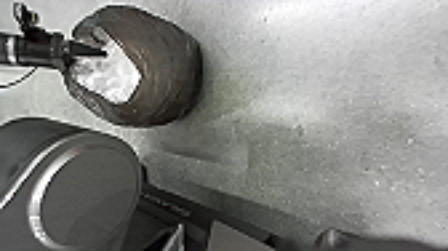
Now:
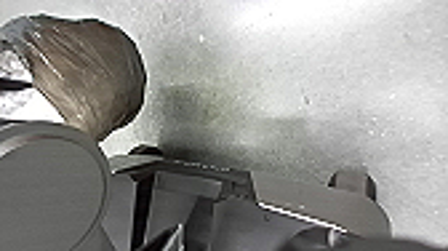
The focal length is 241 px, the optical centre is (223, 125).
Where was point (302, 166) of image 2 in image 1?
[288, 210]
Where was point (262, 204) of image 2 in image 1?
out of view
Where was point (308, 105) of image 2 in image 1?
[300, 136]
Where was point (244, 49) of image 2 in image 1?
[232, 59]
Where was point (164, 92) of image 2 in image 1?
hidden
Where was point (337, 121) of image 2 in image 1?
[335, 162]
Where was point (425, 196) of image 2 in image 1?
out of view
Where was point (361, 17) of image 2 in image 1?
[377, 31]
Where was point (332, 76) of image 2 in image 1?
[333, 104]
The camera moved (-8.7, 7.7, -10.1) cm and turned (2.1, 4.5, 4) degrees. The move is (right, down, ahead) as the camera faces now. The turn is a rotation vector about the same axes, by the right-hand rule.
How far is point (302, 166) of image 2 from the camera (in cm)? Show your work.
Match in image 1: (288, 210)
Lens distortion: small
Without the rotation = (288, 210) rotated by (-2.1, -4.5, -4) degrees = (275, 214)
Shift in y = 214 - 166 = 48 px
Pixels from centre = 214 - 125 = 89 px
Depth = (focal length × move down - pixels from centre × move ahead) / shift = (241 × 7.7 - 89 × (-10.1)) / 48 = (1855.7 - (-898.9)) / 48 = 2754.6 / 48 = 57.4 cm
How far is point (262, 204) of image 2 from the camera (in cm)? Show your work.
Match in image 1: out of view, so can't triangulate
Estimated depth ≈ 35.6 cm
